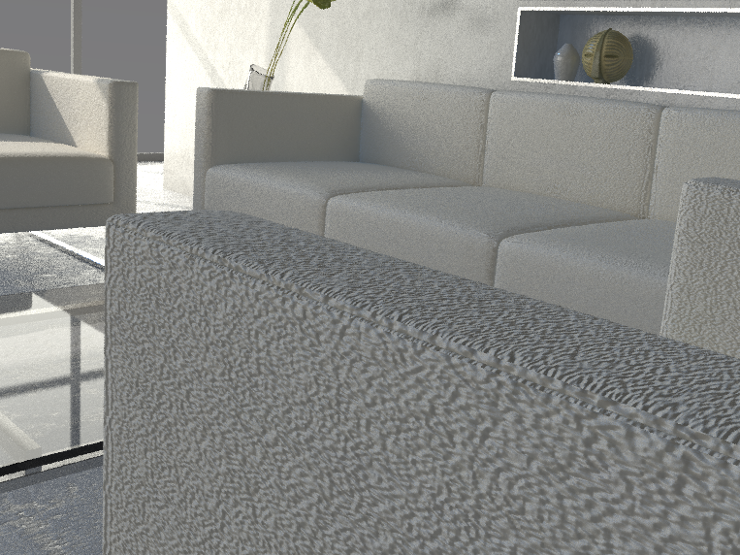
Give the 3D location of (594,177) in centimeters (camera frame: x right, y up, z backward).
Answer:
(61, 27, -229)

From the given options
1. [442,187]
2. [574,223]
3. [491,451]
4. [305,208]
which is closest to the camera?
[491,451]

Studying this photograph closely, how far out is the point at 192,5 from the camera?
4093 mm

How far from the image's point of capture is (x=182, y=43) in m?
4.19

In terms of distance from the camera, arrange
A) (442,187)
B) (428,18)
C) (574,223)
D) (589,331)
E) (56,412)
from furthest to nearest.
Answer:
(428,18) → (442,187) → (574,223) → (56,412) → (589,331)

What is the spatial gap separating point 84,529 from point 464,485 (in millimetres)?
1116

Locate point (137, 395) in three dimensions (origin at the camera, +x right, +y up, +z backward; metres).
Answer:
(-0.13, -0.06, -0.48)

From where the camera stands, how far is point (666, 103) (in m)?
2.36

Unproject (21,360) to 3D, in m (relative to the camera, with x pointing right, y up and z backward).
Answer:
(-0.55, -0.13, -1.40)

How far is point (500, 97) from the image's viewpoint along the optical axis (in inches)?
98.4

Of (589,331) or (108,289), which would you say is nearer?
(589,331)

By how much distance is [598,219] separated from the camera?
2.08 metres

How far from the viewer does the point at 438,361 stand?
31 centimetres

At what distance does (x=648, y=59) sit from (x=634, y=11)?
0.26 m

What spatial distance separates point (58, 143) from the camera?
279cm

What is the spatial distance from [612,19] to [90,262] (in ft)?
6.06

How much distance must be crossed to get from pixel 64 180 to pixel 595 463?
249 cm

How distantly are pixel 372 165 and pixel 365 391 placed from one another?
248cm

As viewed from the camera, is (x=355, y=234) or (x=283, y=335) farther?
(x=355, y=234)

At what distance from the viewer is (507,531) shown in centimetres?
29

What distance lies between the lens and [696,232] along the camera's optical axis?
0.92 meters

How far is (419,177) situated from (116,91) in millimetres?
941

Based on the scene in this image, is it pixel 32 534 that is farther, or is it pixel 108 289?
pixel 32 534
